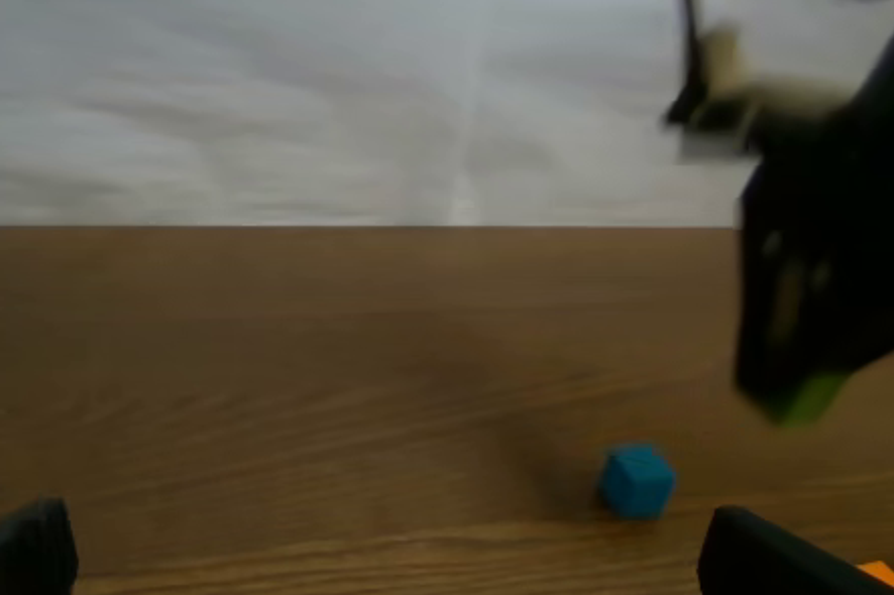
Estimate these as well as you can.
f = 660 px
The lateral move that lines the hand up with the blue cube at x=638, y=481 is 12.3 cm to the right.
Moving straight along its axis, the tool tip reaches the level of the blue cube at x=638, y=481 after 20.1 cm.
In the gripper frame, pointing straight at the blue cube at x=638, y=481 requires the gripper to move down.
